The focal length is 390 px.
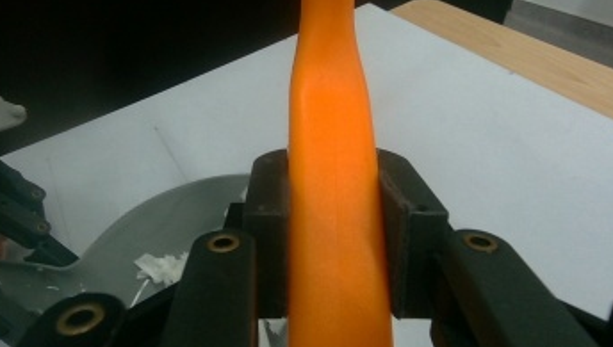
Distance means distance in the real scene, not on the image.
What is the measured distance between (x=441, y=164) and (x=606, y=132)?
5.15 inches

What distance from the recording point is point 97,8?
13.44 inches

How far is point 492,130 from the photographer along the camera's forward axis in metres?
0.31

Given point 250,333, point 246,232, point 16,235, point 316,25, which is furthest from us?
point 16,235

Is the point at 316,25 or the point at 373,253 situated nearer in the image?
the point at 373,253

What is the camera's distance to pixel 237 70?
39.8cm

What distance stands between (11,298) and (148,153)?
0.15 m

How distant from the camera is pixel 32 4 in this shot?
1.041 ft

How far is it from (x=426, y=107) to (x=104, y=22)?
306 mm

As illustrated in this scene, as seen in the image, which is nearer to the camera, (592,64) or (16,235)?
(16,235)

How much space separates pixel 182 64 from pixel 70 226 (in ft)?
0.69

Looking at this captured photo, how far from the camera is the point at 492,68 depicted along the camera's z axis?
0.36 m

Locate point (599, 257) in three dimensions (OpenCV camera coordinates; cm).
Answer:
(17.2, 4.9, 23.4)

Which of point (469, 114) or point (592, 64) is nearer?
point (469, 114)

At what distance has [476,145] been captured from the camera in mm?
301

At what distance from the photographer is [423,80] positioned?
0.36 metres

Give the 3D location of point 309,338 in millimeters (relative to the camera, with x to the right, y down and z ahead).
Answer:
(0, 33, 78)

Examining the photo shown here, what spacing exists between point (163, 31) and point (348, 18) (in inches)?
13.01

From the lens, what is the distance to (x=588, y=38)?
4.788ft

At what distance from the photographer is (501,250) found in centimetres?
7.0

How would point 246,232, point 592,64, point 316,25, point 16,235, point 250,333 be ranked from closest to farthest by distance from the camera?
point 250,333, point 246,232, point 316,25, point 16,235, point 592,64

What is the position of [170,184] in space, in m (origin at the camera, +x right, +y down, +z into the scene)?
(-0.107, 0.008, 0.302)

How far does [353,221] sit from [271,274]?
0.84 inches
